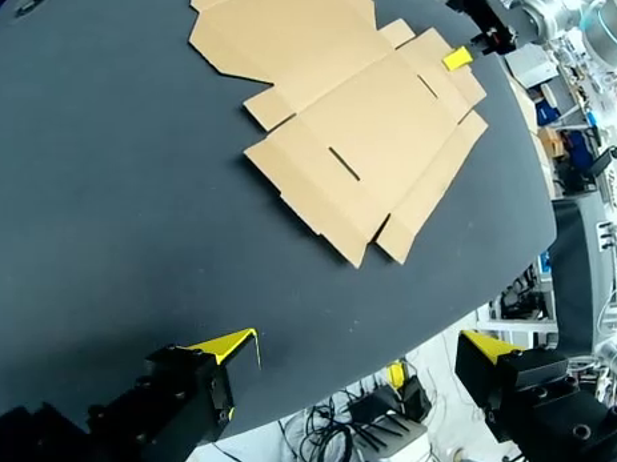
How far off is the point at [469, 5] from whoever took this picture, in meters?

The camera is 0.284 m from the point at [469, 5].

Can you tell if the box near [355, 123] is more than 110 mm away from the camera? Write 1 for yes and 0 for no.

1

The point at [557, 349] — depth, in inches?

Roughly 33.4 in from the viewpoint.

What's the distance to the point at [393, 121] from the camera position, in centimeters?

It's about 30.1 cm away.

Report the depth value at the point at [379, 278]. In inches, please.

About 10.3 in from the camera.

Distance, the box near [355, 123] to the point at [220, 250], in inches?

approx 7.4 in

